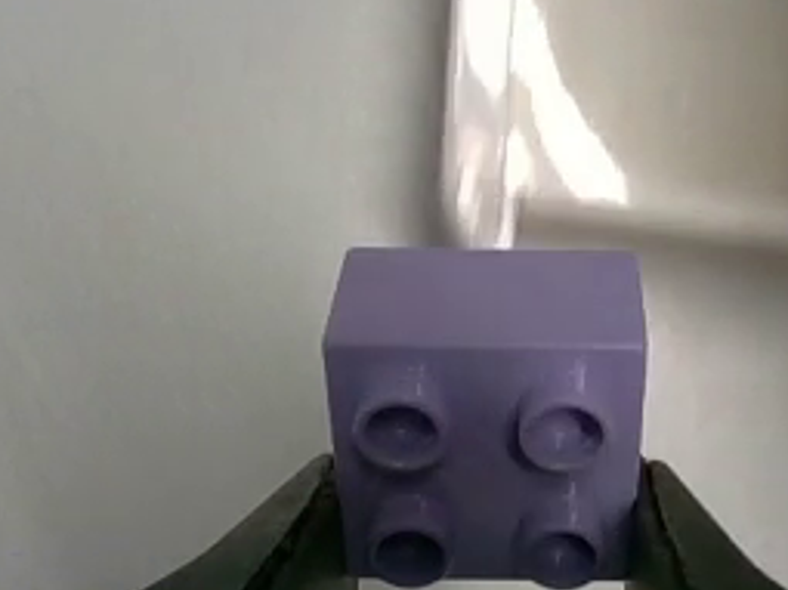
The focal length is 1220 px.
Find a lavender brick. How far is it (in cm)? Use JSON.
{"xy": [486, 409], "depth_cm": 12.0}
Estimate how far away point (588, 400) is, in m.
0.117
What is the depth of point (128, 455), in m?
0.326
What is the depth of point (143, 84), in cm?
32.5
